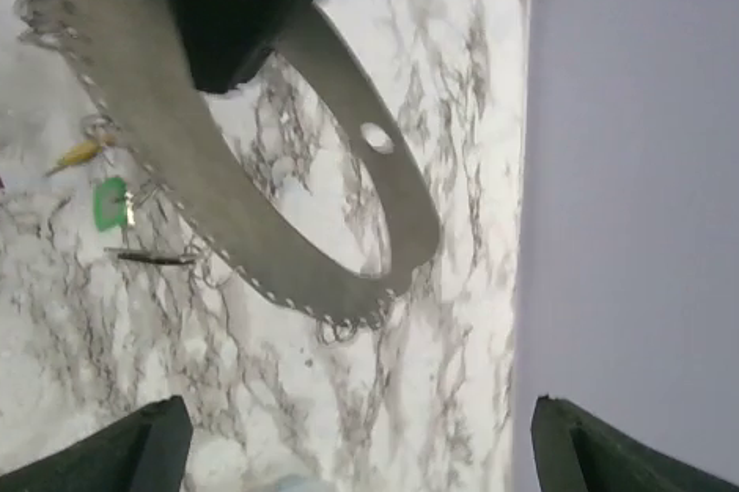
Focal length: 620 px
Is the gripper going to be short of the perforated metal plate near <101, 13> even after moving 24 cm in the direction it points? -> no
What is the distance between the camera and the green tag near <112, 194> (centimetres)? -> around 36.9 cm
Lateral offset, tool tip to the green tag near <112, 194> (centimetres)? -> 15.6 cm left
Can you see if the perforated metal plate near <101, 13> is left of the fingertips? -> yes
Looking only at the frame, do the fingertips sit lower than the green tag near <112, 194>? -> yes
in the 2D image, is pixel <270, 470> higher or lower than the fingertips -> lower
